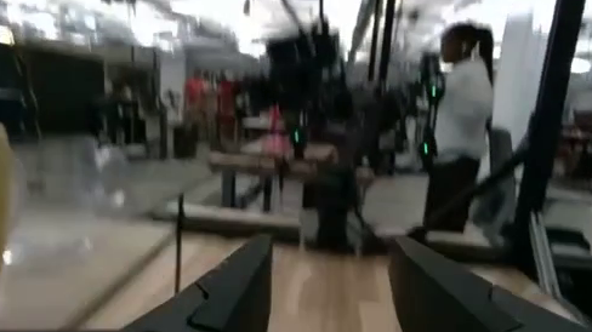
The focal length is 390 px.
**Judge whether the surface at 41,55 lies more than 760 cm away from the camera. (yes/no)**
No.

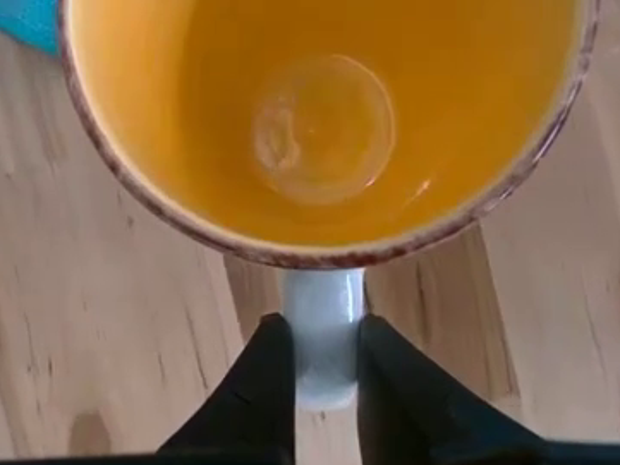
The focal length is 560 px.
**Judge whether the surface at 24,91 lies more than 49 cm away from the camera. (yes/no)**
No.

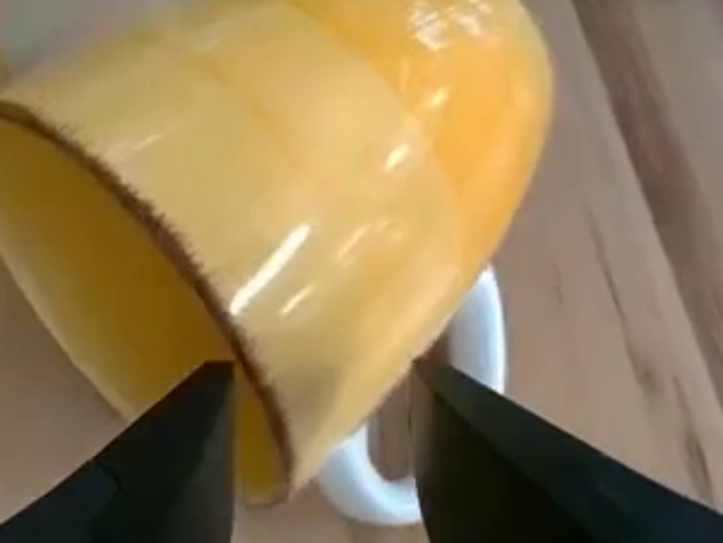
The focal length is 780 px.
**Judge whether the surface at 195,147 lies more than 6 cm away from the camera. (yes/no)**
Yes.

